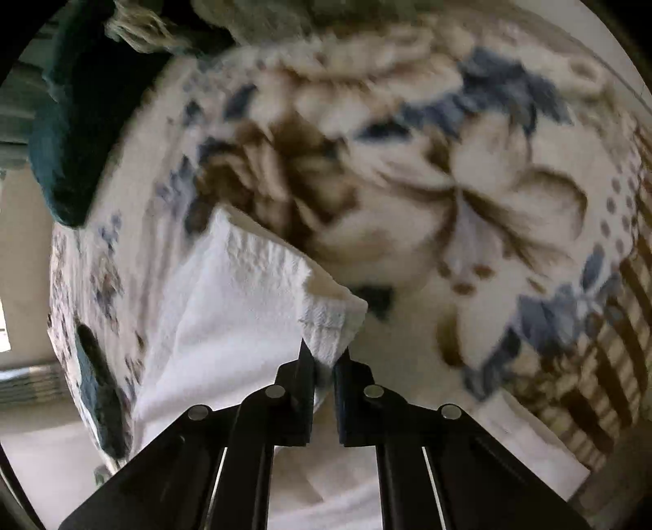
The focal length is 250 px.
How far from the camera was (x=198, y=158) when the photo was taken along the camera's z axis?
0.538ft

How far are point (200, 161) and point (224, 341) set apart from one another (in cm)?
13.5

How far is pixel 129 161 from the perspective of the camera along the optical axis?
0.23 meters

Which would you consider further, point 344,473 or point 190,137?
point 190,137

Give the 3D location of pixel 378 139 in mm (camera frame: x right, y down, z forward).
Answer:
(28, -70, 111)

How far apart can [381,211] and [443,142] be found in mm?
49

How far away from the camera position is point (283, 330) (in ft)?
0.40

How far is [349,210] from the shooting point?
0.12 m

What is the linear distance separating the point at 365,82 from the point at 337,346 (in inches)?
5.62

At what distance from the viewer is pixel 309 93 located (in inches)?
4.98

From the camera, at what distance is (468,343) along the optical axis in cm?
9.6

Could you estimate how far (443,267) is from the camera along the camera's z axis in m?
0.10

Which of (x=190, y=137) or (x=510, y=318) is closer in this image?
(x=510, y=318)

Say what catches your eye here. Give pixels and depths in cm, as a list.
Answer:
- white pants (243,293): 12.8 cm
- blanket (468,183): 9.5 cm

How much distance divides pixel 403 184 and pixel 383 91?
6.0 cm

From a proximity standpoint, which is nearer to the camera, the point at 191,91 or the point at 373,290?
the point at 373,290

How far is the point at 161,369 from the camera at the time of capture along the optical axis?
17.9 centimetres

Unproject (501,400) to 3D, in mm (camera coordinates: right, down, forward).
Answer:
(87, 60, 88)
